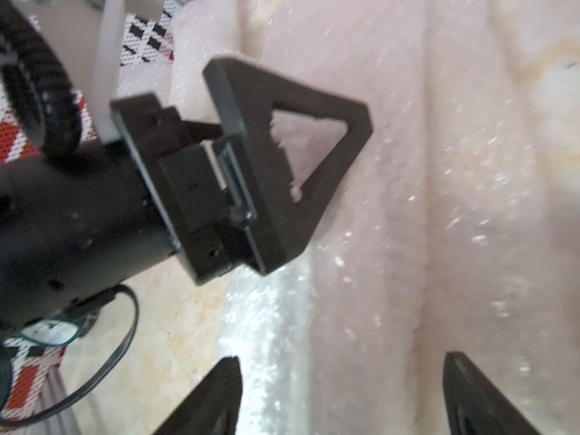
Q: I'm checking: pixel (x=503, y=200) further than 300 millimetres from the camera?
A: Nope.
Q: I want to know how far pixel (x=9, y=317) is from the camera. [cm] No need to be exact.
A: 12 centimetres.
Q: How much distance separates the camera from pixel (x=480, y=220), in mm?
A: 142 millimetres.
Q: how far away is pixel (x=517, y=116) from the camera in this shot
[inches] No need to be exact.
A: 6 inches.
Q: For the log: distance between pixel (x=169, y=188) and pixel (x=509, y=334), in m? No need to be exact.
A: 0.15 metres.
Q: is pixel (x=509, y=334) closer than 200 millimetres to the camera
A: Yep.
